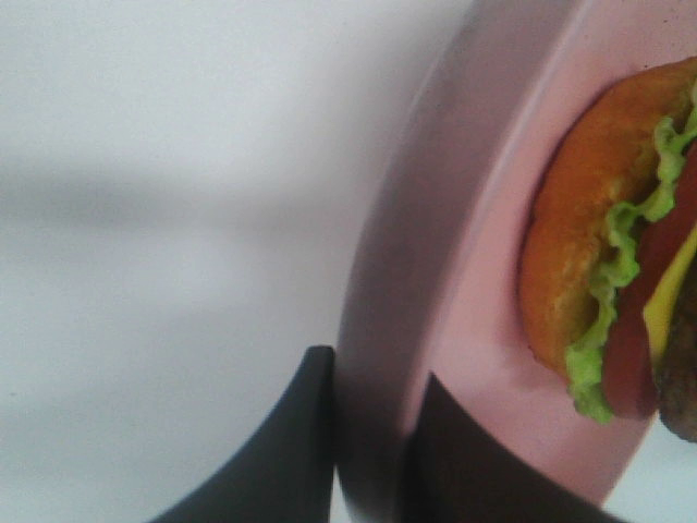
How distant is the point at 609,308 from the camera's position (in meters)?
0.13

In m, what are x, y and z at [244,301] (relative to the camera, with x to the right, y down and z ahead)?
(-0.037, 0.021, 0.194)

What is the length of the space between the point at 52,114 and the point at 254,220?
0.07 metres

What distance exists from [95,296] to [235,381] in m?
0.06

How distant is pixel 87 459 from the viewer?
0.614 ft

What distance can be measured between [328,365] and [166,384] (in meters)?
0.11

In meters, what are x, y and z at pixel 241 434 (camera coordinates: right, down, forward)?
(-0.042, 0.074, 0.211)

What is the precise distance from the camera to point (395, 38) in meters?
0.19

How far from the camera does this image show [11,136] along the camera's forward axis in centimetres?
14.8

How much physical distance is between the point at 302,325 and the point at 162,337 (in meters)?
0.05

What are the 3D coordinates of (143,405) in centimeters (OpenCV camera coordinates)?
(-7.1, 5.7, 19.0)

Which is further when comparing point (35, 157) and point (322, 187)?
point (322, 187)

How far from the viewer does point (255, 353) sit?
0.20m

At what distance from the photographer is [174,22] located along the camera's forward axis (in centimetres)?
15.5

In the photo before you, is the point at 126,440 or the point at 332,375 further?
the point at 126,440

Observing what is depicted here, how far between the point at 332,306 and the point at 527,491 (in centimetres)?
14.8

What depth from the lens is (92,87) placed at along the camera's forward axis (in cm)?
15.2

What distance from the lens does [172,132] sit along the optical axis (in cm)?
16.5

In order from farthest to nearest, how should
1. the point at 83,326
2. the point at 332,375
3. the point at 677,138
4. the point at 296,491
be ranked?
the point at 83,326
the point at 677,138
the point at 332,375
the point at 296,491

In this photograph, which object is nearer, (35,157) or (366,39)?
(35,157)

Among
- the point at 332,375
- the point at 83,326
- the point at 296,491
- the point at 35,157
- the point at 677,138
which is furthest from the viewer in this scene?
the point at 83,326

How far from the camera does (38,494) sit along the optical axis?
7.23 inches

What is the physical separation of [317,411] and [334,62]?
0.411 ft
